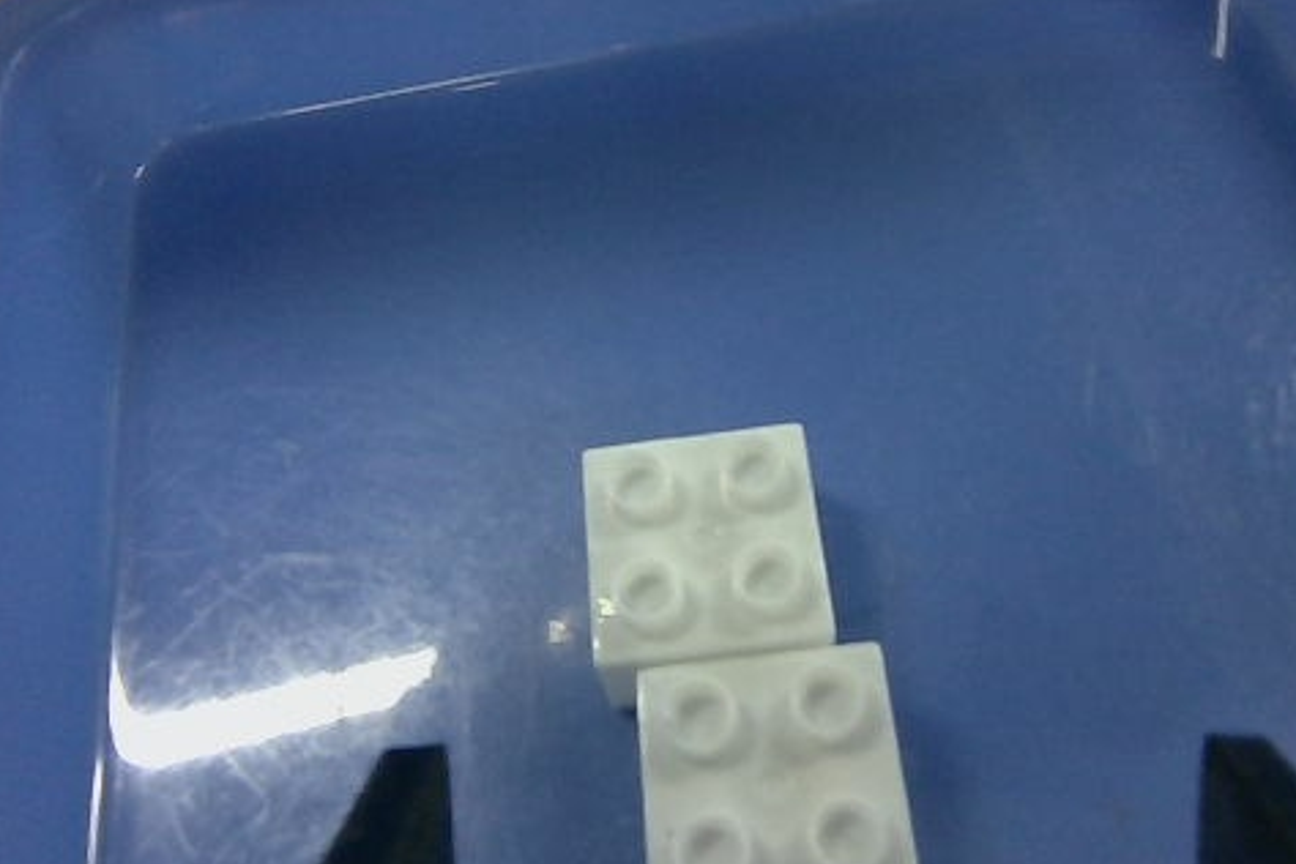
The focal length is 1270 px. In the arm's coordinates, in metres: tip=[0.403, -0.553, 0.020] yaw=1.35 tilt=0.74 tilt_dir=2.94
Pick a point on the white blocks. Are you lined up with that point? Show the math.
White blocks: pixel (745, 687)
Spot straight below the gripper: (818, 775)
Error right in the image: about -0.009 m
Error up in the image: about 0.009 m
Image right, in the arm's axes = (cos(yaw), sin(yaw)) = (cos(1.35), sin(1.35)) = (0.219, 0.976)
Image up, in the arm's axes = (-sin(yaw), cos(yaw)) = (-0.976, 0.219)
Move = error right * image right + error up * image up = -0.009 * (0.219, 0.976) + 0.009 * (-0.976, 0.219) = (-0.011, -0.007) m
Target = tip + move = (0.403, -0.553) + (-0.011, -0.007) = (0.392, -0.560) m
Distance to move = sqrt((-0.011)^2 + (-0.007)^2) = 0.013 m
Lined up (within 0.02 m)? 0.013 < 0.02, so yes
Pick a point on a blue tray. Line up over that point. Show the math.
Blue tray: pixel (6, 211)
Spot straight below the gripper: (818, 775)
Error right in the image: about -0.131 m
Error up in the image: about 0.094 m
Image right, in the arm's axes = (cos(yaw), sin(yaw)) = (cos(1.35), sin(1.35)) = (0.219, 0.976)
Image up, in the arm's axes = (-sin(yaw), cos(yaw)) = (-0.976, 0.219)
Move = error right * image right + error up * image up = -0.131 * (0.219, 0.976) + 0.094 * (-0.976, 0.219) = (-0.120, -0.107) m
Target = tip + move = (0.403, -0.553) + (-0.120, -0.107) = (0.283, -0.660) m
Distance to move = sqrt((-0.120)^2 + (-0.107)^2) = 0.161 m
Lined up already (within 0.02 m)? 0.161 >= 0.02, so no
